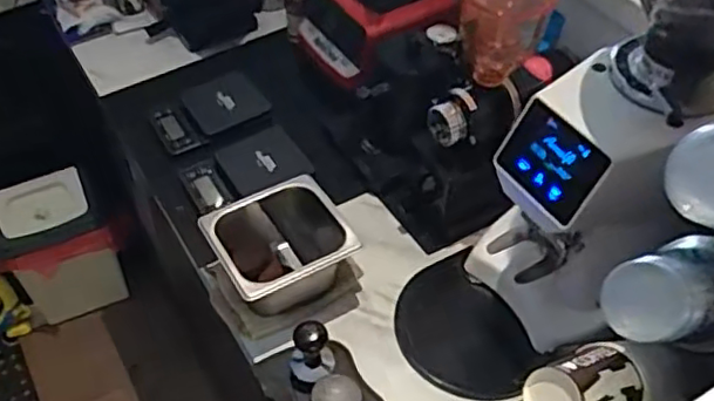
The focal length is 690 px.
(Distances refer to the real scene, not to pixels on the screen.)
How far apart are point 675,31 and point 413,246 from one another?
44.3cm

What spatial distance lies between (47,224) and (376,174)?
2.885 ft

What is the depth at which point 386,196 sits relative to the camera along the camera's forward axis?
3.482 ft

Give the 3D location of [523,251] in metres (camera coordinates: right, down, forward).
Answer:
(0.213, 0.067, 0.923)

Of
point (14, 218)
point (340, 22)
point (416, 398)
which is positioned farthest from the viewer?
point (14, 218)

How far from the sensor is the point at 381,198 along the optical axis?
1049 millimetres

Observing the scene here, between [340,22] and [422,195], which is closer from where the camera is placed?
[422,195]

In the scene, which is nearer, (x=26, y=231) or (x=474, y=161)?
(x=474, y=161)

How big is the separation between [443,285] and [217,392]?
0.829 m

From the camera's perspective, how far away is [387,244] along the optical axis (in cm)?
102.7

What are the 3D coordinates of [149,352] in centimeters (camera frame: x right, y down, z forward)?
(-51.8, 38.0, 166.4)

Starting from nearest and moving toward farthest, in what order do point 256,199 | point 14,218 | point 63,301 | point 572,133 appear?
point 572,133 → point 256,199 → point 14,218 → point 63,301

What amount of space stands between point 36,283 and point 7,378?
26.5 cm

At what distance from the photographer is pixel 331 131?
1.155 m

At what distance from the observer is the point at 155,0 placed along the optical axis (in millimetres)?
1394

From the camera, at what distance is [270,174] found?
3.509 ft

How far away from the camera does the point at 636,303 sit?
1.704 ft

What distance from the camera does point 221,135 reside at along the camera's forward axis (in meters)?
1.122

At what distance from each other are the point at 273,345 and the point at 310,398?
0.345ft

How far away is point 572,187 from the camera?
0.721 meters

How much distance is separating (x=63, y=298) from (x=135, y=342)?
0.221 meters

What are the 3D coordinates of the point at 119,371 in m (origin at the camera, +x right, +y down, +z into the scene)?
(-0.600, 0.431, 1.668)
